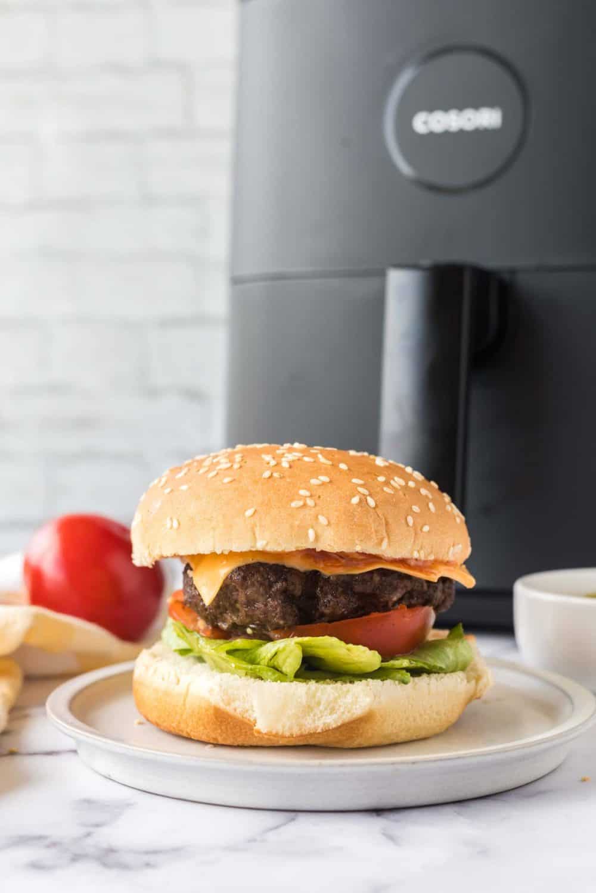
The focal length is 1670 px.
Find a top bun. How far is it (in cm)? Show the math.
Position in the image: (296, 505)
Edge pixels: (140, 503), (462, 516)
Size in the image = √((462 - 140)² + (516 - 503)²) = 322 px
Physical size ≈ 10.0 cm
Distance = focal length × physical size / size in the image = 1670 × 10.0 / 322 = 51.9 cm
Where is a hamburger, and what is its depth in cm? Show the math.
Position in the image: (306, 601)
Edge pixels: (134, 550), (485, 665)
Size in the image = √((485 - 134)² + (665 - 550)²) = 369 px
Physical size ≈ 11.5 cm
Distance = focal length × physical size / size in the image = 1670 × 11.5 / 369 = 52.0 cm
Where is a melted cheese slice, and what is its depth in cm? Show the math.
Position in the image: (313, 560)
Edge pixels: (191, 565), (463, 568)
Size in the image = √((463 - 191)² + (568 - 565)²) = 272 px
Physical size ≈ 8.5 cm
Distance = focal length × physical size / size in the image = 1670 × 8.5 / 272 = 52.2 cm
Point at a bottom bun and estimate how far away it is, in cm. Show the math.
Position in the image: (299, 705)
Edge pixels: (136, 699), (479, 696)
Size in the image = √((479 - 136)² + (699 - 696)²) = 343 px
Physical size ≈ 10.3 cm
Distance = focal length × physical size / size in the image = 1670 × 10.3 / 343 = 50.1 cm
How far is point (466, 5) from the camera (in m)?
0.67
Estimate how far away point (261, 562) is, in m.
0.53
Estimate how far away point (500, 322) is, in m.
0.66
